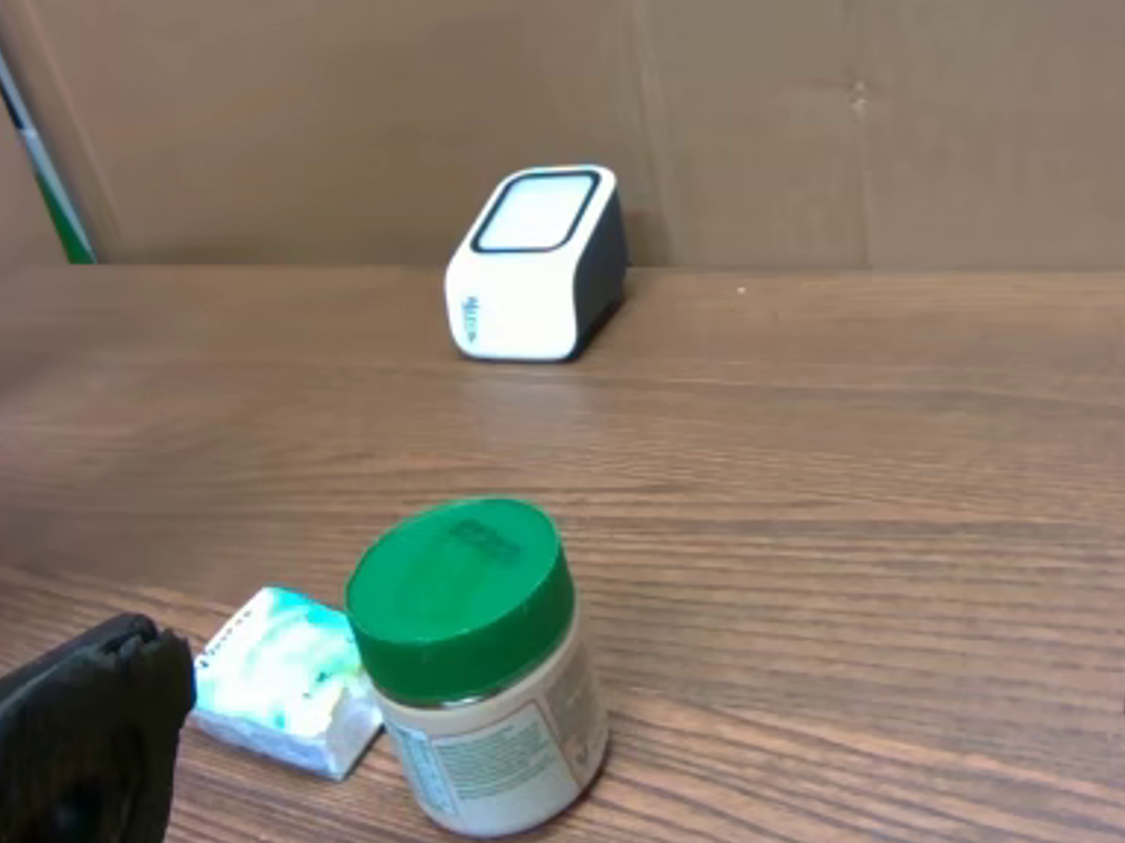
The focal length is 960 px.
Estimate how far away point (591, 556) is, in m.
0.412
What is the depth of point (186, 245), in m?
0.926
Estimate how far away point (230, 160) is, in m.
0.849
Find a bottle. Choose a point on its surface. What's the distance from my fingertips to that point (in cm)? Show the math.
Where the fingertips would meet: pixel (674, 669), depth ≈ 9.5 cm
Bottle: pixel (459, 591), depth ≈ 27.3 cm
Forward = object depth - fingertip depth = 27.3 - 9.5 = 17.8 cm
Right of the fingertips ≈ -6.2 cm
Down from the fingertips ≈ 4.4 cm
Total distance = √(forward² + right² + down²) = √(17.8² + (-6.2)² + 4.4²) = 19.4 cm
